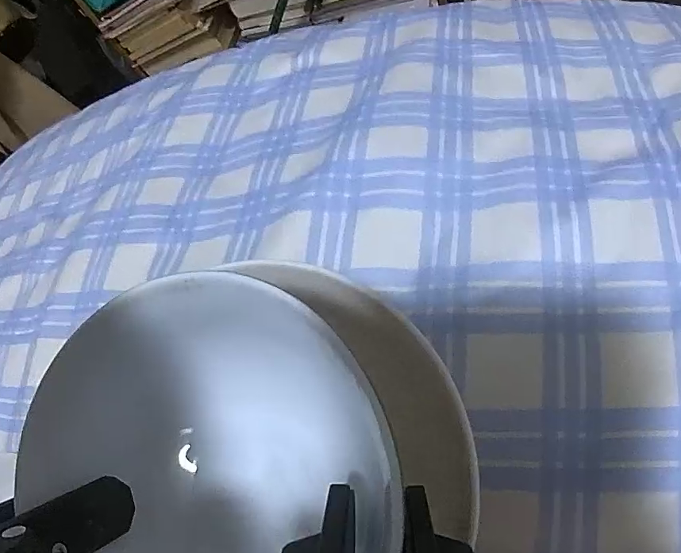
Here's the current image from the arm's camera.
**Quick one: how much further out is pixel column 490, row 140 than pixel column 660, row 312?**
Something like 0.069 metres.

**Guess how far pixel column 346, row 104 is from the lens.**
I'd say 0.273 metres.

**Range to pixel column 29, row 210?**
About 0.372 metres.

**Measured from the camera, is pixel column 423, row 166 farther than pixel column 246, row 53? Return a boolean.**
False

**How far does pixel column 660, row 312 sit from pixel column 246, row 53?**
Just about 0.332 metres.

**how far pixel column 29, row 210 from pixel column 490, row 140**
I get 0.376 metres.

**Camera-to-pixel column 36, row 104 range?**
The depth is 0.917 metres.

